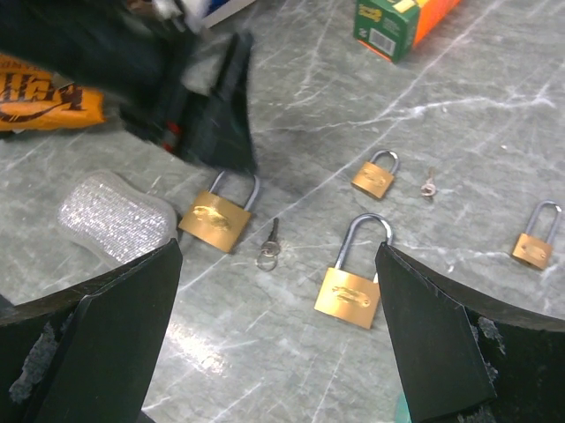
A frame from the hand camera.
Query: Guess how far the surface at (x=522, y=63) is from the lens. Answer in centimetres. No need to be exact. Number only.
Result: 41
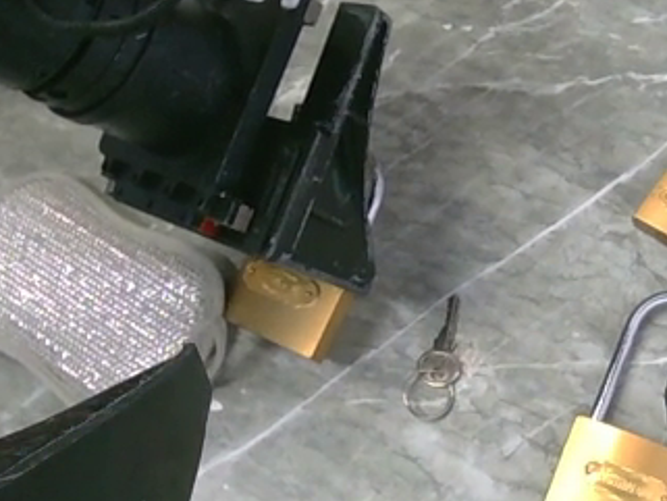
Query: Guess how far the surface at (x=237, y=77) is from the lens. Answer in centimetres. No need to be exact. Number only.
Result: 29
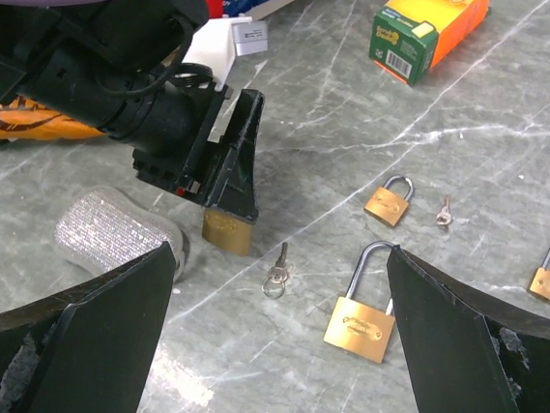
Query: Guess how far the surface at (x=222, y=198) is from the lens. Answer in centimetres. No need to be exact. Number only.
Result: 31
